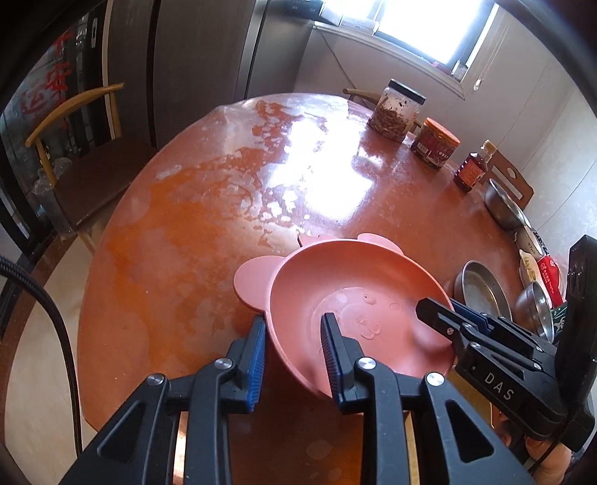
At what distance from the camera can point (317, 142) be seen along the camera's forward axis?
0.326 m

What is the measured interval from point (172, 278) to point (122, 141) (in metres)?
1.037

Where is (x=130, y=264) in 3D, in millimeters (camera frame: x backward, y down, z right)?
(-150, 4, -134)

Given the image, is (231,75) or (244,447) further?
(231,75)

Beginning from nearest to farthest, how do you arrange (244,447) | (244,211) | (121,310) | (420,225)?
(244,447)
(121,310)
(244,211)
(420,225)

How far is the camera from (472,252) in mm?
299

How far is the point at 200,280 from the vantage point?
0.163m

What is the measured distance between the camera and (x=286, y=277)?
14.0 centimetres

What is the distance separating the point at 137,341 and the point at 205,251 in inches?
3.56

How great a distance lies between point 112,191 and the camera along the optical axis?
565 mm

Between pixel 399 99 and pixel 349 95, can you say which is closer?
pixel 399 99

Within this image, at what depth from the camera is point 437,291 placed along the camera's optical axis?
6.38 inches

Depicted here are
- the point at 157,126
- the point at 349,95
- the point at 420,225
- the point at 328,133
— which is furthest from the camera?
the point at 349,95

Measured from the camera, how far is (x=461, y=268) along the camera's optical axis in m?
0.265

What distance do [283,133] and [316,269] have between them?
0.259m

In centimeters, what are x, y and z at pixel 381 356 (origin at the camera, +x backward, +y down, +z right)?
(-13.9, 6.5, 5.8)

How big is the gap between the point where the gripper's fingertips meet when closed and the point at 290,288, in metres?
0.021

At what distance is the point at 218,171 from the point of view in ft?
0.759

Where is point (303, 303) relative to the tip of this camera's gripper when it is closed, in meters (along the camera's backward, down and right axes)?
(-0.016, -0.007, 0.005)

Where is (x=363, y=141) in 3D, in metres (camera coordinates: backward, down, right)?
(-0.385, -0.228, 0.129)

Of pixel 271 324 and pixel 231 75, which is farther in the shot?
pixel 231 75

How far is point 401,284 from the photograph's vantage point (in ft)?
0.566

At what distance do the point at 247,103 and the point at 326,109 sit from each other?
0.616 ft

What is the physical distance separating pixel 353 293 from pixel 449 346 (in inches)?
3.40

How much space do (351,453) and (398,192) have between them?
1.088ft

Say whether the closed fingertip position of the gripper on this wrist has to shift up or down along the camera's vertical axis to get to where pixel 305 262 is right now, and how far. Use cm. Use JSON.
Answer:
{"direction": "up", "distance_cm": 3.3}

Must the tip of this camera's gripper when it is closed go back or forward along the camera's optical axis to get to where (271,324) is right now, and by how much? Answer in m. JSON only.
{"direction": "back", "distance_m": 0.022}
